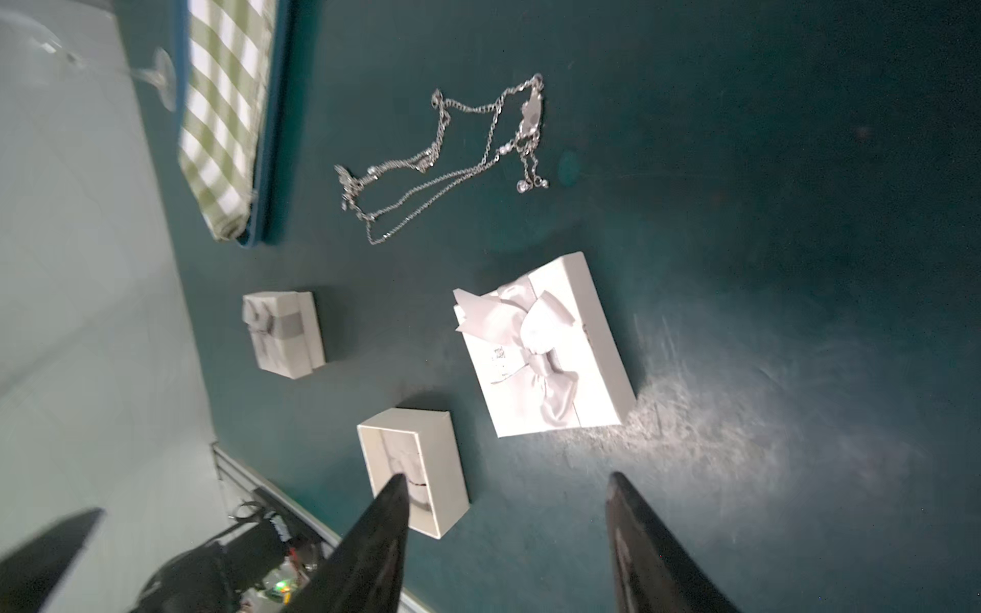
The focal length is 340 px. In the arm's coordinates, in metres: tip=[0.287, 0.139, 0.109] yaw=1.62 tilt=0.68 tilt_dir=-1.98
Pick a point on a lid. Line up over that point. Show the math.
Lid: pixel (547, 350)
Where the gripper would land: (599, 396)
Gap right in the picture ≈ -0.025 m
Gap up in the picture ≈ 0.014 m
Picture right, in the arm's axes = (cos(yaw), sin(yaw)) = (cos(1.62), sin(1.62)) = (-0.049, 0.999)
Picture up, in the arm's axes = (-sin(yaw), cos(yaw)) = (-0.999, -0.049)
Move = gap right · picture right + gap up · picture up = -0.025 · (-0.049, 0.999) + 0.014 · (-0.999, -0.049) = (-0.013, -0.026) m
Target = tip + move = (0.287, 0.139) + (-0.013, -0.026) = (0.274, 0.113) m
Length of the move = √((-0.013)² + (-0.026)²) = 0.029 m
Lined up to begin with (within 0.02 m)? 0.029 ≥ 0.02, so no
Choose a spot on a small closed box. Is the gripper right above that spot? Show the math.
Small closed box: pixel (286, 340)
Where the gripper would land: (599, 396)
Gap right in the picture ≈ -0.291 m
Gap up in the picture ≈ -0.027 m (measured parallel to the ground, though from here the point appears above the landing spot)
Picture right, in the arm's axes = (cos(yaw), sin(yaw)) = (cos(1.62), sin(1.62)) = (-0.049, 0.999)
Picture up, in the arm's axes = (-sin(yaw), cos(yaw)) = (-0.999, -0.049)
Move = gap right · picture right + gap up · picture up = -0.291 · (-0.049, 0.999) + (-0.027) · (-0.999, -0.049) = (0.041, -0.289) m
Target = tip + move = (0.287, 0.139) + (0.041, -0.289) = (0.328, -0.150) m
Length of the move = √(0.041² + (-0.289)²) = 0.292 m
Lined up (within 0.02 m)? 0.292 ≥ 0.02, so no
